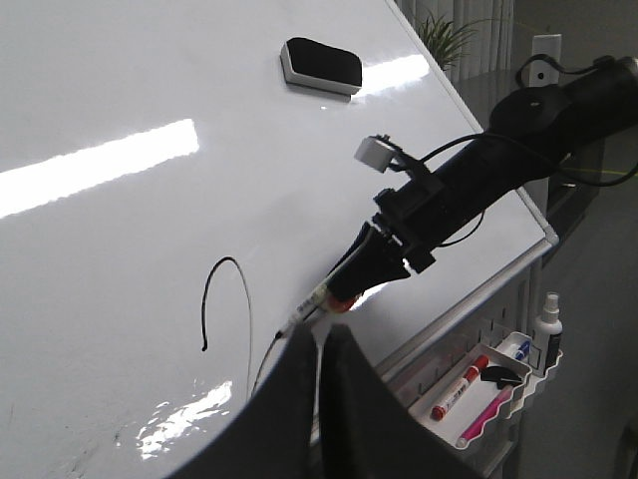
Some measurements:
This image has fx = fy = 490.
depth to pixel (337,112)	25.6 in
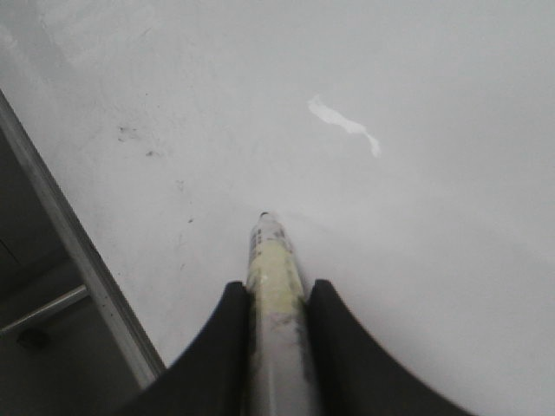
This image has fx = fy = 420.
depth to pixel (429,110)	6.1 in
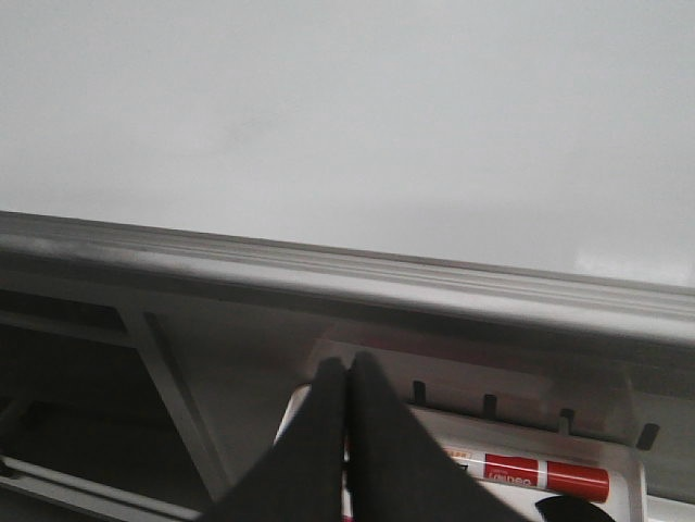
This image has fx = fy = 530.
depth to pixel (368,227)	8.2 in
